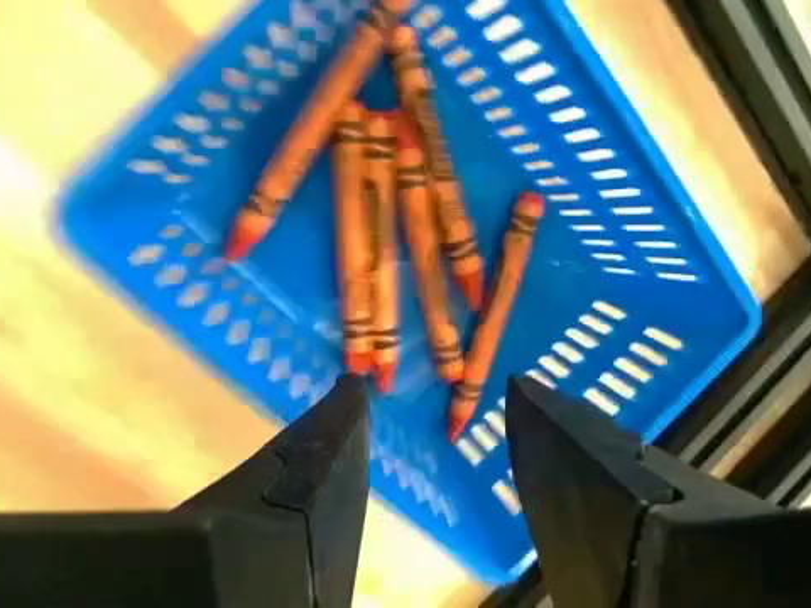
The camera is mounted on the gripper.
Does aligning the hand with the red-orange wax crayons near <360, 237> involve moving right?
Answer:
Nope
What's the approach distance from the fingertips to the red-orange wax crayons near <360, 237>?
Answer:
Something like 0.072 m.
